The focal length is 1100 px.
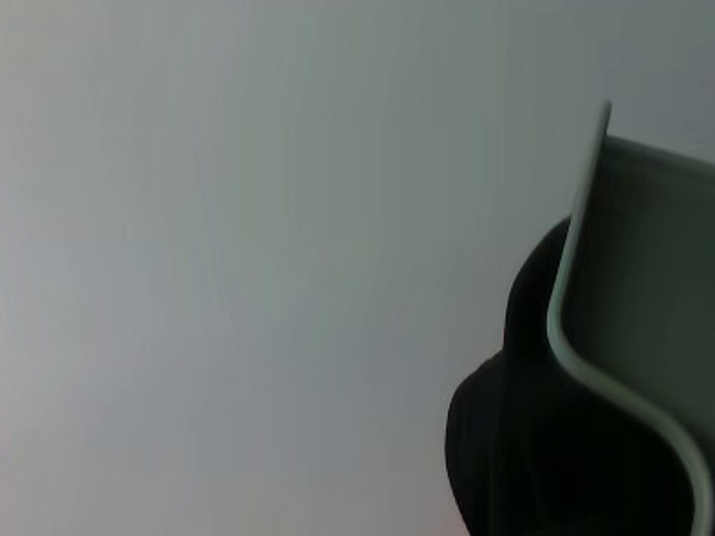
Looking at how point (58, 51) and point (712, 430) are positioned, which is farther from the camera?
point (58, 51)

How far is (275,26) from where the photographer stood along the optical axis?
0.517 meters

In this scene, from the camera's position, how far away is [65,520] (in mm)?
454

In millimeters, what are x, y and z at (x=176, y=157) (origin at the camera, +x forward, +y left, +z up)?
(496, 82, 50)

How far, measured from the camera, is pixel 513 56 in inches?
20.05

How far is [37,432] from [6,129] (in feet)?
0.466

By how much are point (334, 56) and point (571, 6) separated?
11.5cm

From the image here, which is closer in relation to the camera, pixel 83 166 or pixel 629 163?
pixel 629 163

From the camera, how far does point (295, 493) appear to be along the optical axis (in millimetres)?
448

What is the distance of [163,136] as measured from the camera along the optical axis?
1.640ft

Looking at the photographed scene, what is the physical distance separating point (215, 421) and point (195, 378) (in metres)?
0.020

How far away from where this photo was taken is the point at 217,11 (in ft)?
1.708

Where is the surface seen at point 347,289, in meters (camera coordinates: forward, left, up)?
(0.472, 0.004, -0.009)

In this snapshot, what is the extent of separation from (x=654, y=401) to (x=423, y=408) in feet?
0.718

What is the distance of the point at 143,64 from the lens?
51.3 centimetres

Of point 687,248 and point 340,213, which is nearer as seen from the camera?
point 687,248

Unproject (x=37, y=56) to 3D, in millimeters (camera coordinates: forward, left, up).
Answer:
(517, 152, 100)

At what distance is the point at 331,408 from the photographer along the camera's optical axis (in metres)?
0.457

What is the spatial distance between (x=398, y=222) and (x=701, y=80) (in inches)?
6.10

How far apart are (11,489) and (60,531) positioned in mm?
28

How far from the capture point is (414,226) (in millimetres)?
480
